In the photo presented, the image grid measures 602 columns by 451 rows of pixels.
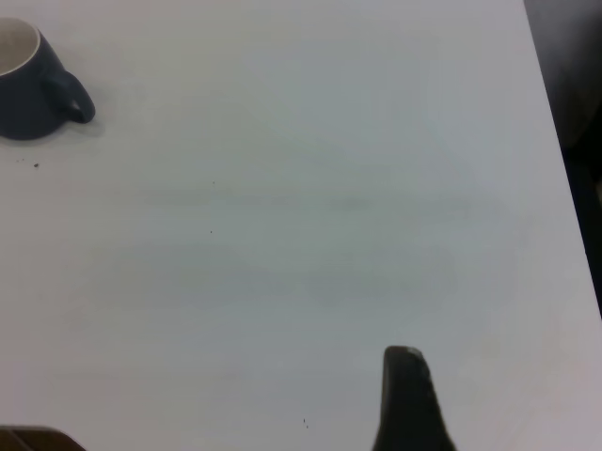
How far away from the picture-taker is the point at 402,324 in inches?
19.02

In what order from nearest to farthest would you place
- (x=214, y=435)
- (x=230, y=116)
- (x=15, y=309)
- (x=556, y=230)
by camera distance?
(x=214, y=435)
(x=15, y=309)
(x=556, y=230)
(x=230, y=116)

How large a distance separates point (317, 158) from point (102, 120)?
0.222 meters

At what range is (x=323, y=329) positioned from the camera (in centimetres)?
48.0

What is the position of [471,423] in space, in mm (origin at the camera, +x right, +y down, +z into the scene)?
(136, 149, 445)

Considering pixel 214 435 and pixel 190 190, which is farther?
pixel 190 190

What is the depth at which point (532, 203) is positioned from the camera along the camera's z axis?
0.544 m

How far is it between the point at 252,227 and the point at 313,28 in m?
0.269

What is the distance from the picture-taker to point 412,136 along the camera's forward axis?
58.1 centimetres

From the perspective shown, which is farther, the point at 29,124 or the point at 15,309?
the point at 29,124

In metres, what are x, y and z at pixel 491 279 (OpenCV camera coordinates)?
(0.171, 0.043, 0.505)

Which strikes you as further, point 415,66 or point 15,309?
point 415,66

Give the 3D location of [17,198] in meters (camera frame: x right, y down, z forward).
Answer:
(-0.260, -0.030, 0.539)

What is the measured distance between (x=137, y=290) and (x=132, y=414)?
0.104m

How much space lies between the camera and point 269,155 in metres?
0.568

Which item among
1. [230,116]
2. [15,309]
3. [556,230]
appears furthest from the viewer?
[230,116]

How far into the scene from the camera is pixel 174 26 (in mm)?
654

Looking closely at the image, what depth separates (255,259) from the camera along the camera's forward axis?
1.677ft

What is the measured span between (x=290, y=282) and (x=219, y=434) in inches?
5.40

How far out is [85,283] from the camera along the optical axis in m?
0.498

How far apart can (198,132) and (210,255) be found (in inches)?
5.53

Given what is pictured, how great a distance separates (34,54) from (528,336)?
1.586 feet

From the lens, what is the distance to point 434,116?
0.594m
